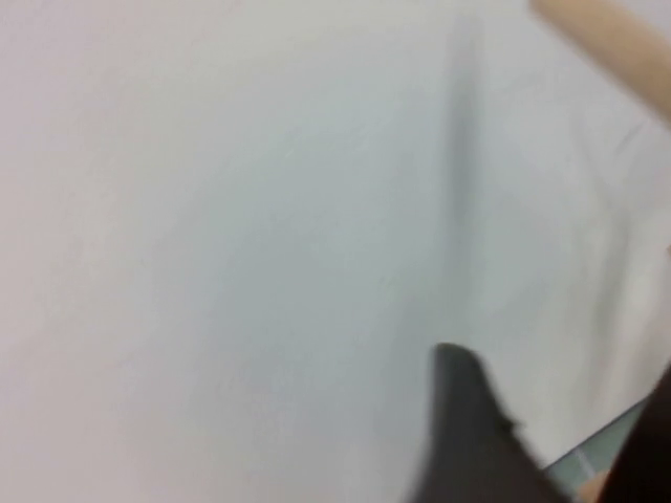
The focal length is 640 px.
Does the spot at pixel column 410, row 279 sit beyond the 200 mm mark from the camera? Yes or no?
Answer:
yes
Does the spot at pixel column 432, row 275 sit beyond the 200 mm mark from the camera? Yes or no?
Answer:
yes
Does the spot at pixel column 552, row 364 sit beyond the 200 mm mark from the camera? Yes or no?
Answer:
yes
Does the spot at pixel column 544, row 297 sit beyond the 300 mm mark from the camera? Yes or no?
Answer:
yes
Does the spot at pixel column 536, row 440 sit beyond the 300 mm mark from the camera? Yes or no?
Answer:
yes
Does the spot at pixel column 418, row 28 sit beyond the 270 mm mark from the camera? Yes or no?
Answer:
yes
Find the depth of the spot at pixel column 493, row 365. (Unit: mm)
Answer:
446 mm
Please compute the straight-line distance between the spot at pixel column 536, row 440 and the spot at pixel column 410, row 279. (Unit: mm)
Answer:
149 mm
